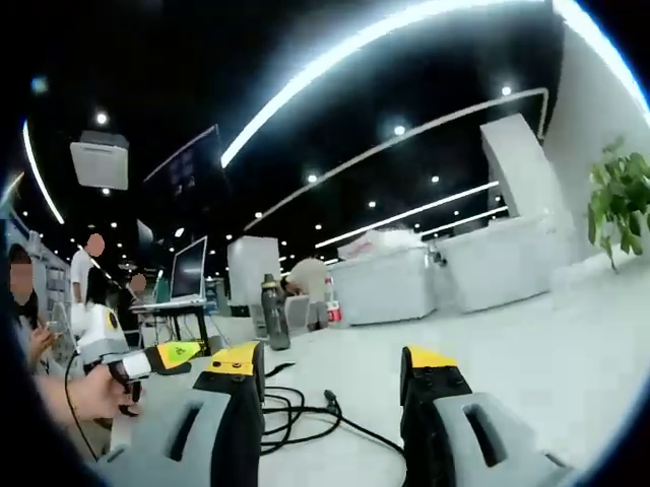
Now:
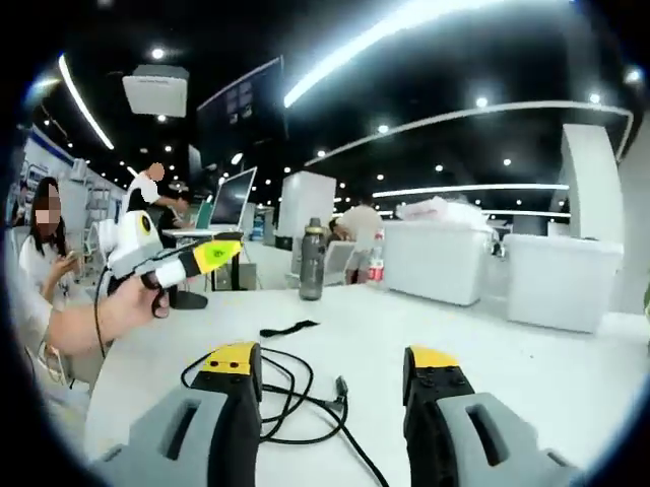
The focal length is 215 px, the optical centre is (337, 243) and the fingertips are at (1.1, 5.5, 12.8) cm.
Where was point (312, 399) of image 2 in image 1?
[308, 408]
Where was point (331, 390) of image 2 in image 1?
[322, 400]
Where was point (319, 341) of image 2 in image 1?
[300, 375]
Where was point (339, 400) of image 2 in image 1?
[331, 404]
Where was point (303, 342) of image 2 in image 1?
[286, 379]
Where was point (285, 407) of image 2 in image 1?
[289, 418]
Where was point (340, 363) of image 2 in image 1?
[325, 385]
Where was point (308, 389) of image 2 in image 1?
[302, 404]
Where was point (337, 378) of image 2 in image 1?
[324, 391]
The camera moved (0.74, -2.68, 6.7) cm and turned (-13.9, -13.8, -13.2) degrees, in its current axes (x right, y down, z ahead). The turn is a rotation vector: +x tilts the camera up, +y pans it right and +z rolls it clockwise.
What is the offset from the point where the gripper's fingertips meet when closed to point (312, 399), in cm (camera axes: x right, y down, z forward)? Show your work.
Same point in image 1: (308, 408)
Lens distortion: noticeable, but triangulation still works here
Without the rotation = (308, 408) rotated by (13.9, 13.8, 13.2) degrees = (334, 332)
Disparity in y = 332 − 399 = -67 px
Pixels from centre = 332 − 243 = 89 px
Depth = (focal length × move down − pixels from centre × move ahead) ÷ disparity = (215 × (-2.68) − 89 × 6.7) ÷ (-67) = (-576.2 − 596.3) ÷ (-67) = -1172.5 ÷ (-67) = 17.5 cm
Right of the camera ≈ -2.6 cm
Down from the camera ≈ 15.8 cm
Offset = (right, down, depth) − fingertips = (-2.6, 15.8, 17.5) − (1.1, 5.5, 12.8) = (-3.7, 10.3, 4.7) cm
Between the fingers? no
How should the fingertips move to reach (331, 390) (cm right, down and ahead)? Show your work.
Same point in image 1: (322, 400)
Lens distortion: too large to triangulate
Depth ≈ 21.8 cm
Right of the camera ≈ -0.7 cm
Down from the camera ≈ 17.9 cm
Offset = (right, down, depth) − fingertips = (-0.7, 17.9, 21.8) − (1.1, 5.5, 12.8) = (-1.8, 12.4, 9.0) cm
Between the fingers? no
